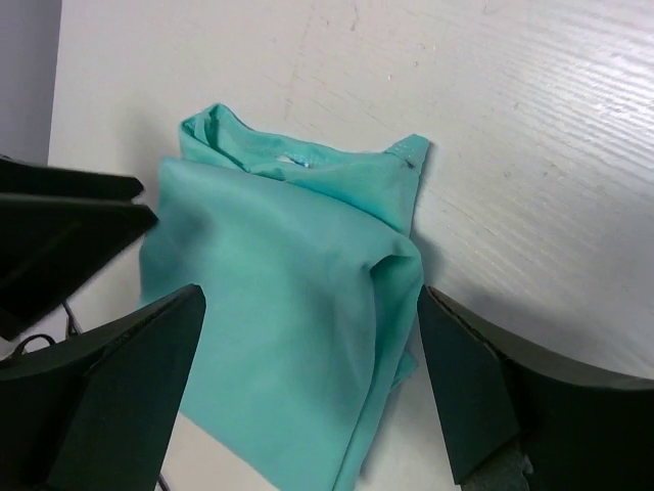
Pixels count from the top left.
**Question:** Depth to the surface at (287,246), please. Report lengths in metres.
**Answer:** roughly 0.205 metres

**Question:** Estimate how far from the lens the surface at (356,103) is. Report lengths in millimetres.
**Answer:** roughly 206 millimetres

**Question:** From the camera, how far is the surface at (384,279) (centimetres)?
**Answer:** roughly 18.4 centimetres

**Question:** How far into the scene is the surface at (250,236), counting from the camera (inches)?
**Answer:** roughly 8.8 inches

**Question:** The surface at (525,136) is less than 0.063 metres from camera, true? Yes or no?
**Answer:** no

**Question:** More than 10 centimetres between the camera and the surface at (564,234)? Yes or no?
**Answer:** yes

